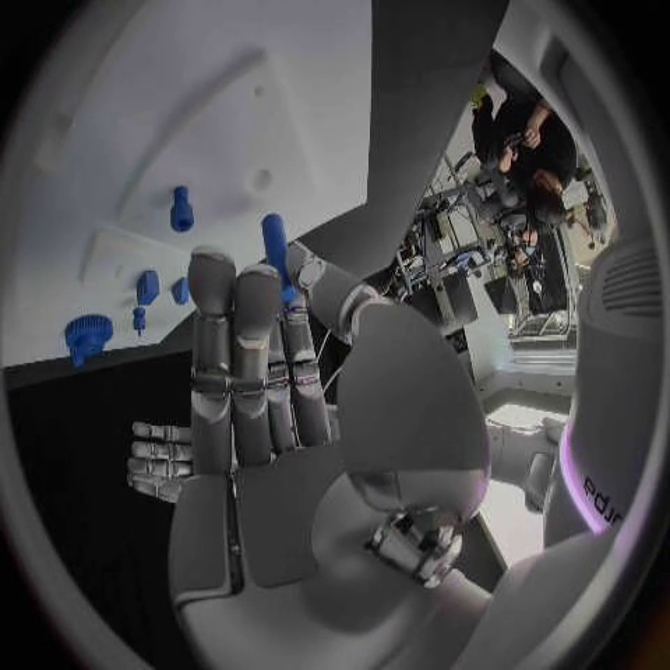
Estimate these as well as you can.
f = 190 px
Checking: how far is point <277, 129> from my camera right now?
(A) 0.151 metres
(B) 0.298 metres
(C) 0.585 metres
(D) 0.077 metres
D
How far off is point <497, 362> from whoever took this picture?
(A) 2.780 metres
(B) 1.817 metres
A
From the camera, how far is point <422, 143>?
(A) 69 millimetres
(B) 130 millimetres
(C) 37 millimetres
B
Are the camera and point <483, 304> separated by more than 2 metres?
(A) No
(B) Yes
B
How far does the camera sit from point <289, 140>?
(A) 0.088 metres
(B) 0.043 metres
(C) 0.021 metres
A
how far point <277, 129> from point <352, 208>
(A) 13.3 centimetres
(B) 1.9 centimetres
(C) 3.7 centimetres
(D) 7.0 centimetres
A
